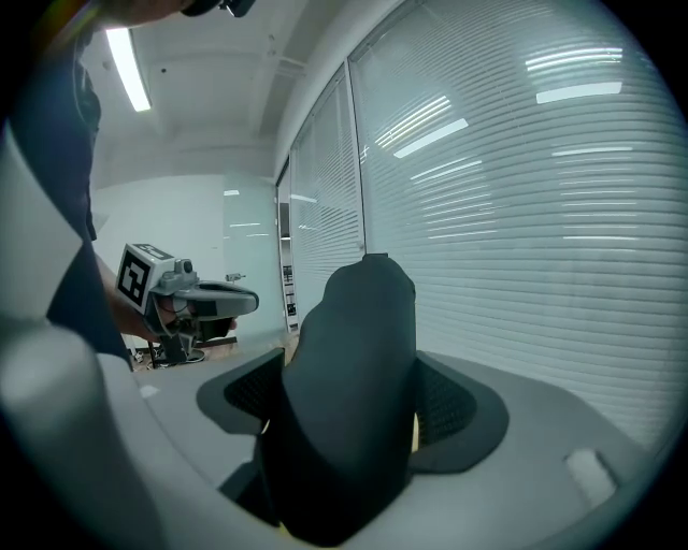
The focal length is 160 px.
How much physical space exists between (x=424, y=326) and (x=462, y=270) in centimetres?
19.8

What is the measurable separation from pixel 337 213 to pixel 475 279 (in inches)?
26.00

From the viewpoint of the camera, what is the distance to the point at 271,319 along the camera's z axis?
228.3 centimetres

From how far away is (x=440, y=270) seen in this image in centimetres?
38.1

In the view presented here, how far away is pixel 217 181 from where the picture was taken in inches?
71.02

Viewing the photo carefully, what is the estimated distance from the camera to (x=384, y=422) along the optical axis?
54 millimetres

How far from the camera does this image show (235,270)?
202.3 cm

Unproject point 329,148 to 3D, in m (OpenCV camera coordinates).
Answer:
(-0.090, -0.709, 0.787)

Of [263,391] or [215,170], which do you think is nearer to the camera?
[263,391]

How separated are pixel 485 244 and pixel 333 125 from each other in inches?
38.28

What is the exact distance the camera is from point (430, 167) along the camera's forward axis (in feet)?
1.17

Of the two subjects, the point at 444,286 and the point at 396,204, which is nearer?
the point at 444,286

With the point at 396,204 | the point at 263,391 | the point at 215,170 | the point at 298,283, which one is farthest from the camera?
the point at 215,170

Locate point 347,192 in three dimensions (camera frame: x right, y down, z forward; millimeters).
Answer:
(11, -365, 688)

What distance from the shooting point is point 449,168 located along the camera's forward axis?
314 mm

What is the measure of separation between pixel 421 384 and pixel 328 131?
3.819 ft

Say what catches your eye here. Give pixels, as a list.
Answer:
- case (352, 376)

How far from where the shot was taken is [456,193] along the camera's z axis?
0.32 m
